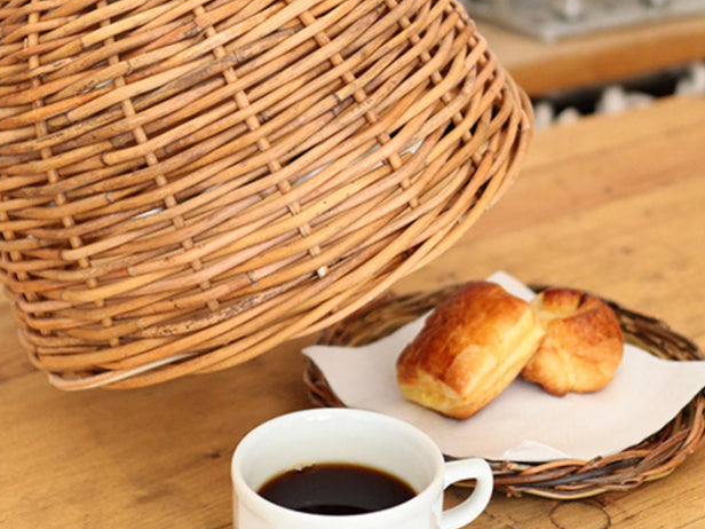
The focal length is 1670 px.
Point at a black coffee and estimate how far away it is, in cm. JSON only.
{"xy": [335, 489], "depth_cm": 72.3}
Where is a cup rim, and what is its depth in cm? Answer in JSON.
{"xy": [335, 521], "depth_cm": 66.5}
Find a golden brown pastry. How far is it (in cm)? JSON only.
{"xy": [468, 349], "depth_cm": 82.2}
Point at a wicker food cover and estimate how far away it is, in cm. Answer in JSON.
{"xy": [219, 115], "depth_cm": 73.7}
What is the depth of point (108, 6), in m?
0.752
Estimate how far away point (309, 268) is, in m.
0.740
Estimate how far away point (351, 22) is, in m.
0.768
